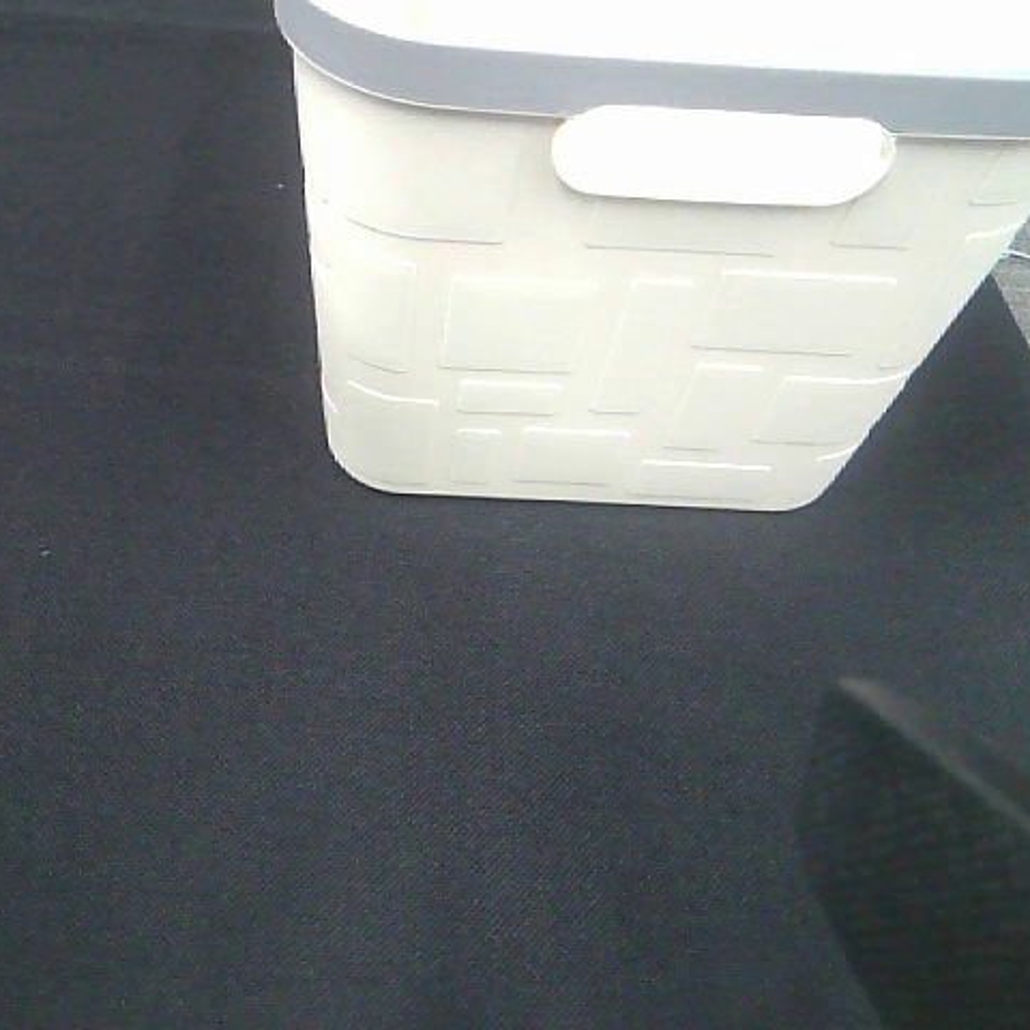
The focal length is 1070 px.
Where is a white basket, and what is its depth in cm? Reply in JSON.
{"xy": [636, 322], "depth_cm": 33.9}
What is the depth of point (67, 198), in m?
0.515
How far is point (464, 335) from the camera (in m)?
0.346
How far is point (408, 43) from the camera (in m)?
0.267
